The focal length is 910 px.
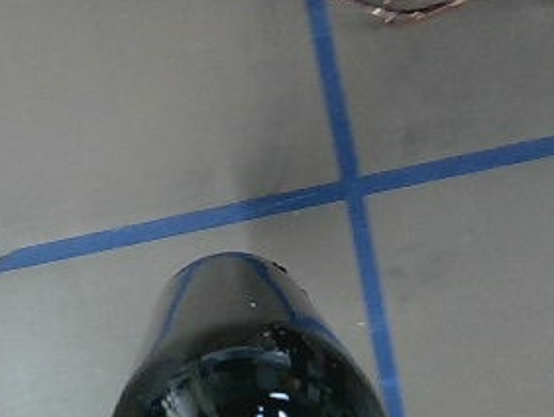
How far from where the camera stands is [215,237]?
45.7 centimetres

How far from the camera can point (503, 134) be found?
18.40 inches

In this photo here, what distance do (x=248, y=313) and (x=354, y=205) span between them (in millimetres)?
228

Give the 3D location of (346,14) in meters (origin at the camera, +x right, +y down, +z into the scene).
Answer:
(0.033, -0.094, 0.454)

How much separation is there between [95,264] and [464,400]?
20.4cm

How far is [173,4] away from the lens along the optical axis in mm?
446

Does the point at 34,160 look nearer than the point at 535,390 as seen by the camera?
Yes

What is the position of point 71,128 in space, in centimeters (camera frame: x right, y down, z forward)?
(-10.1, -3.9, 44.6)

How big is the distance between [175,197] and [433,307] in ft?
0.471

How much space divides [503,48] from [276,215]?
5.46 inches

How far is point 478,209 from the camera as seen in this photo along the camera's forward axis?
47.0 centimetres

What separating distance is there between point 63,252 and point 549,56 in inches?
10.24

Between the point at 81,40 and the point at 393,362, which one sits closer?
the point at 81,40

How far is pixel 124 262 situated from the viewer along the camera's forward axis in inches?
17.88

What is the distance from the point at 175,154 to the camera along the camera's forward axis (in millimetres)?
452

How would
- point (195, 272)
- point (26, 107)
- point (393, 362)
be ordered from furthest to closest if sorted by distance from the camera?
point (393, 362), point (26, 107), point (195, 272)

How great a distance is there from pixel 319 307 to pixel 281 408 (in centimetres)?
26.3

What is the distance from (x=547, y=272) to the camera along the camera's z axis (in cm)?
47.6

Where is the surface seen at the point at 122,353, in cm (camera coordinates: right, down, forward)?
(-7.9, 7.4, 45.8)

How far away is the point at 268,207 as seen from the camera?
0.459 metres

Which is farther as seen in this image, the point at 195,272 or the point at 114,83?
the point at 114,83

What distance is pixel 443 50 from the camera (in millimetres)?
461

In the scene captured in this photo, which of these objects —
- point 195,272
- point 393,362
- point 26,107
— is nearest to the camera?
point 195,272
